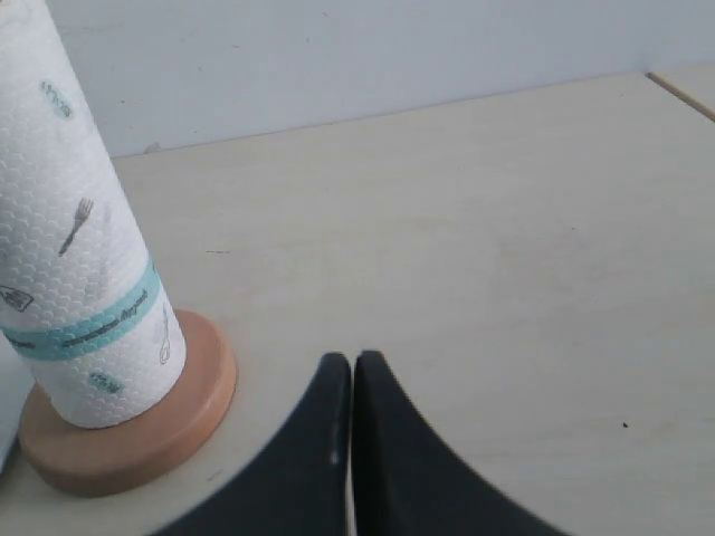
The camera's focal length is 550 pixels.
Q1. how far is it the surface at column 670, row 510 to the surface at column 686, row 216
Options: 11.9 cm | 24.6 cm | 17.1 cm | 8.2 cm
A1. 24.6 cm

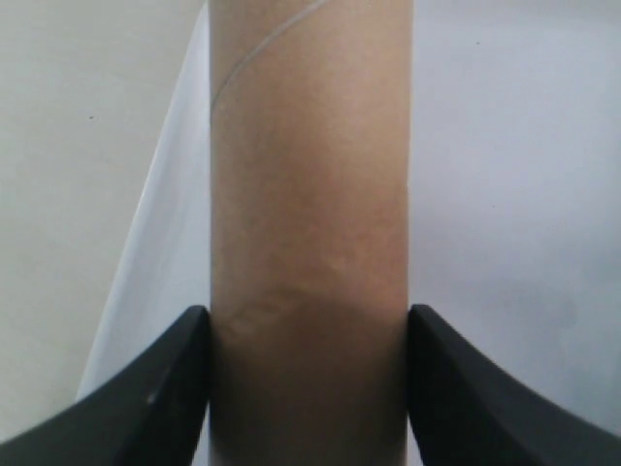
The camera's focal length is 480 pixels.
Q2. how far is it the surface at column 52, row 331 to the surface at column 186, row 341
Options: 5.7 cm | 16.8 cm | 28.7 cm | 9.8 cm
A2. 16.8 cm

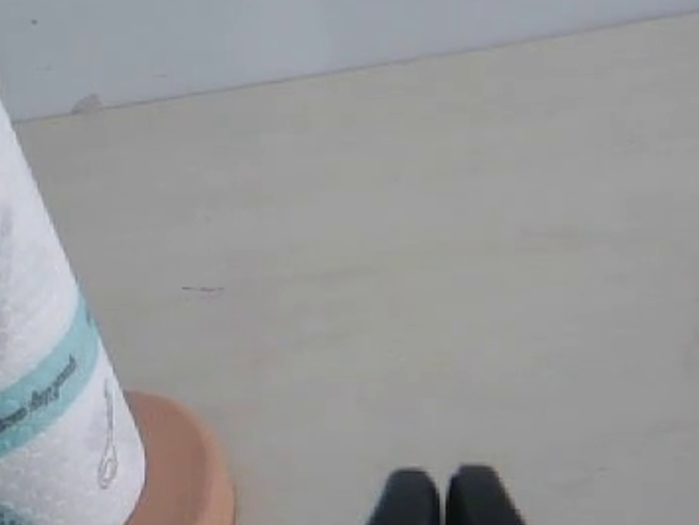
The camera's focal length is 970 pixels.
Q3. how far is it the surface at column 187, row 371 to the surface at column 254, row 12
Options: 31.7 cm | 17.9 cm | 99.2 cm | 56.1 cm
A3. 31.7 cm

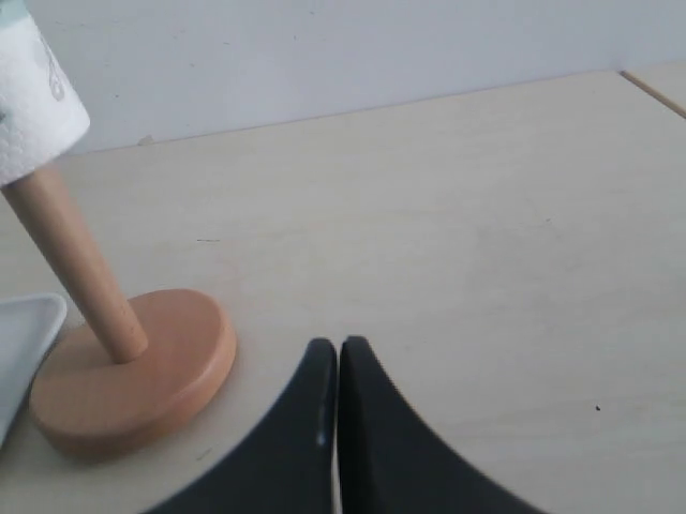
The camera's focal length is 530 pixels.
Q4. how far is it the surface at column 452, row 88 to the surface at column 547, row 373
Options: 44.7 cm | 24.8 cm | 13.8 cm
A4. 44.7 cm

